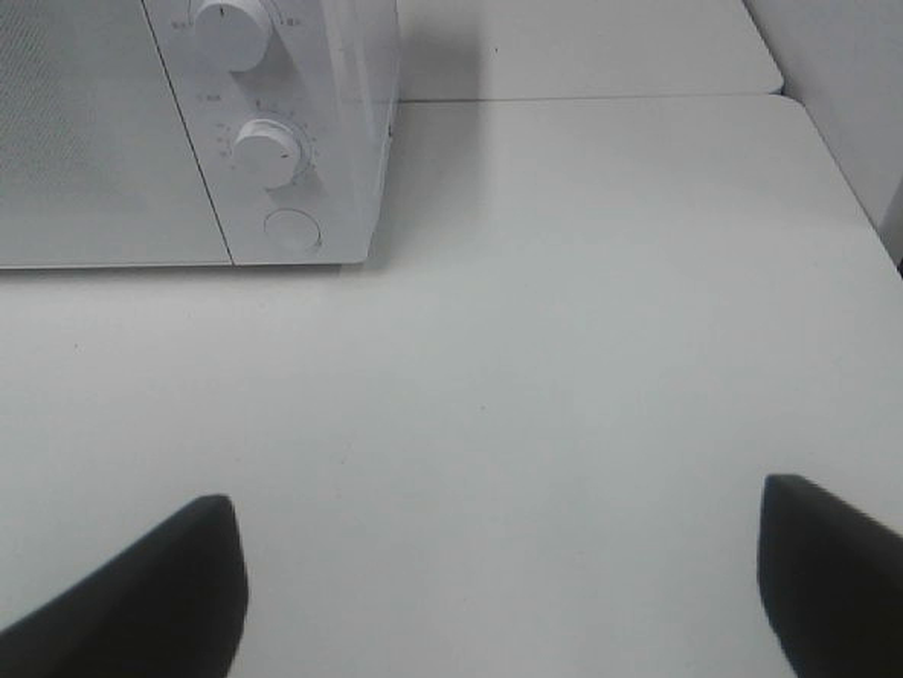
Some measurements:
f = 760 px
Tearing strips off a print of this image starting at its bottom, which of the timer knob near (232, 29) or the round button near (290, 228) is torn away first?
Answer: the round button
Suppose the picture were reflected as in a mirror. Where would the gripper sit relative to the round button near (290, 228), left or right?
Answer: left
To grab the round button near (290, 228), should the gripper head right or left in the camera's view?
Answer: left
